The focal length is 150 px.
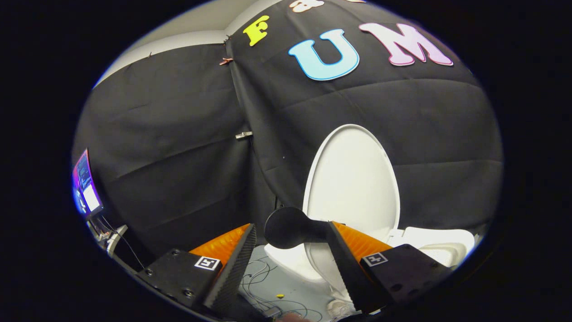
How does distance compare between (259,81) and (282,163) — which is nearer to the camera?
(259,81)

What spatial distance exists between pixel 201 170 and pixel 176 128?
401 millimetres

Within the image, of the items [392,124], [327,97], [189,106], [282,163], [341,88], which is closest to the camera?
[392,124]

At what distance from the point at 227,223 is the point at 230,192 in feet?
1.014

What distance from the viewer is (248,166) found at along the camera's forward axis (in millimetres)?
1221

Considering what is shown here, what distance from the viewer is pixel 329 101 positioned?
2.229 ft

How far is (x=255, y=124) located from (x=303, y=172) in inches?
22.03

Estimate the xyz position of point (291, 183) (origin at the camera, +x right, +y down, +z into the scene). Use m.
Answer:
(0.047, 0.218, 1.219)

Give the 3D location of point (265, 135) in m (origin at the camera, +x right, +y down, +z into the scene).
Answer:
(-0.156, -0.223, 1.126)

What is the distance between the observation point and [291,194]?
1.280 meters

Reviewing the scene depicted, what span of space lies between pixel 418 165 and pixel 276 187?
110.3cm

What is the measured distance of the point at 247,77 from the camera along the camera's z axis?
0.987m

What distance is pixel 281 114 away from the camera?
954 mm

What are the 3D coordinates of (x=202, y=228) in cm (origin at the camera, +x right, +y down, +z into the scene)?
(-64.2, 57.8, 88.5)

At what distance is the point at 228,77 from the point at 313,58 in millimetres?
754

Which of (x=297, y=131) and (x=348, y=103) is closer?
(x=348, y=103)

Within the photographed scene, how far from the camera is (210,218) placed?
95.7 centimetres

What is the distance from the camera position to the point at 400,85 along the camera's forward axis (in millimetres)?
388

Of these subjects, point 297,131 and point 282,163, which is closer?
point 297,131

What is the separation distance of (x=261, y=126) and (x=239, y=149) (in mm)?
277

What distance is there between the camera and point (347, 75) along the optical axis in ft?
1.759

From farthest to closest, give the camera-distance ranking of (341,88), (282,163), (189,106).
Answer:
(282,163), (189,106), (341,88)

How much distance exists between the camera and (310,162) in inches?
38.10
